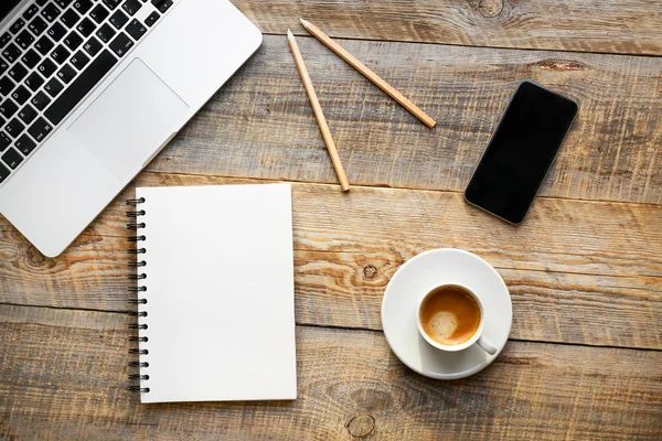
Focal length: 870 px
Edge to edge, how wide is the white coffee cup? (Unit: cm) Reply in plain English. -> Close to 6.4 centimeters.
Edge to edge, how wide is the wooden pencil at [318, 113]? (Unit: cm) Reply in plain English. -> Close to 0.8 centimeters.
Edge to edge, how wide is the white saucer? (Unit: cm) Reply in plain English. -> Close to 13.4 centimeters.
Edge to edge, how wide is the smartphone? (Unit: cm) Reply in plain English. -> Close to 6.6 centimeters.
